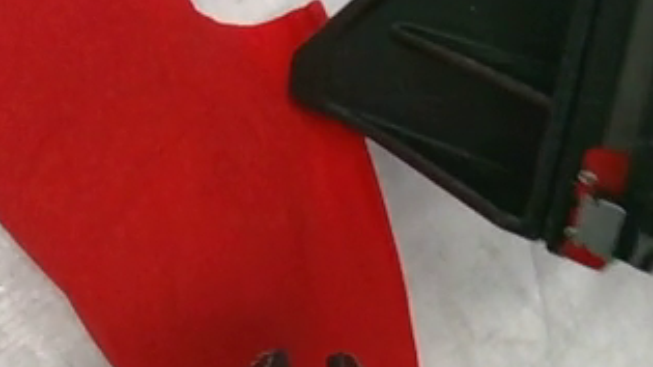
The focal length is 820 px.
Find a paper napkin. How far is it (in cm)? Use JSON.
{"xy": [135, 162], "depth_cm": 18.7}
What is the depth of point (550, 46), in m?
0.142
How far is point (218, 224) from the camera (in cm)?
19.1
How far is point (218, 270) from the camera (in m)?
0.191
